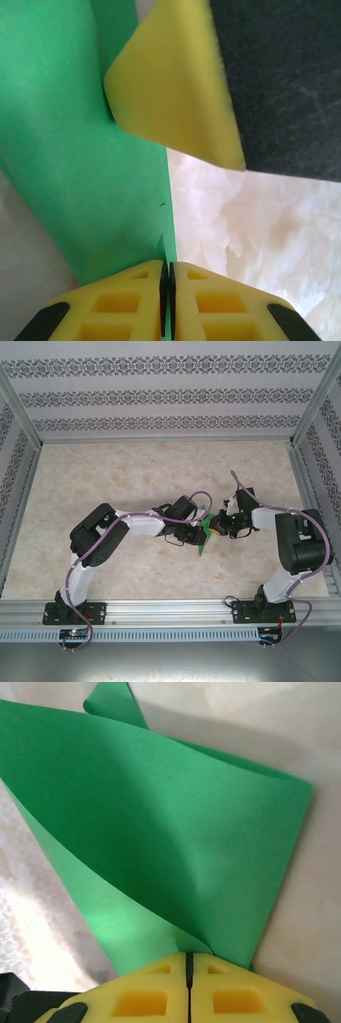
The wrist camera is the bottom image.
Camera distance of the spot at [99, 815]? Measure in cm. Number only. 8.4
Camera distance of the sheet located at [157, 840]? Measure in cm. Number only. 8.1
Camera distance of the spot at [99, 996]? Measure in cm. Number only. 6.7
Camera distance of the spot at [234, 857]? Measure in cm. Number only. 7.1
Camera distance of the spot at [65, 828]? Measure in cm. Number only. 8.5
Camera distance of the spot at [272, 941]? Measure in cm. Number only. 7.5
